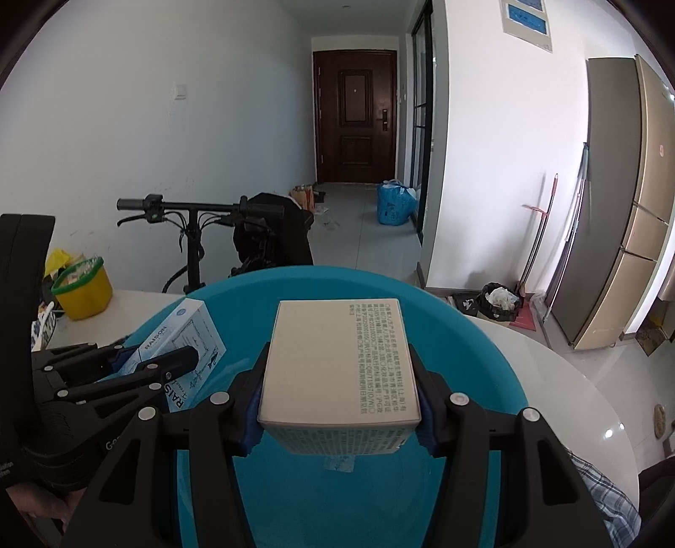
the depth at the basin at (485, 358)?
Around 0.169 m
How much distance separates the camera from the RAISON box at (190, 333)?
Around 0.167 m
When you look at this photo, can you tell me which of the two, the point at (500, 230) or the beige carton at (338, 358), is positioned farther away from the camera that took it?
The point at (500, 230)
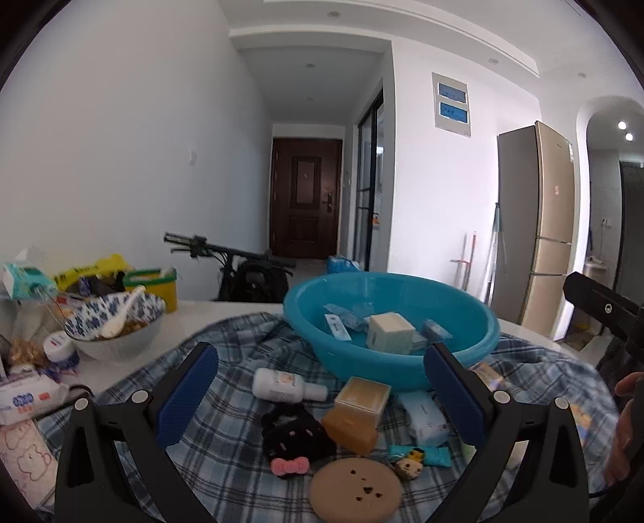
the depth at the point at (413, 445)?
Around 0.206 m
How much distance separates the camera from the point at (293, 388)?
Around 0.267 m
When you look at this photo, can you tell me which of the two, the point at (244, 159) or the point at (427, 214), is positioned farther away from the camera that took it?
The point at (244, 159)
